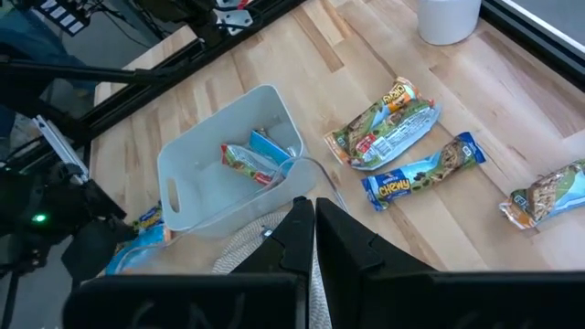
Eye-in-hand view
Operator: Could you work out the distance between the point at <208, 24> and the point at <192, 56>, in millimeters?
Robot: about 98 millimeters
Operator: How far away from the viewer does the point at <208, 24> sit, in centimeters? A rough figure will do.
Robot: about 56 centimeters
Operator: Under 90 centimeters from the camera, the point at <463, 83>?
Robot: yes
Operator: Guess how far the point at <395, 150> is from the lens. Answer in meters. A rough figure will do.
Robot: about 0.36 meters
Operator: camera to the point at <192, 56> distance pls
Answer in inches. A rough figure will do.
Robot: about 25 inches
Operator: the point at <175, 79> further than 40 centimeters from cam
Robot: yes
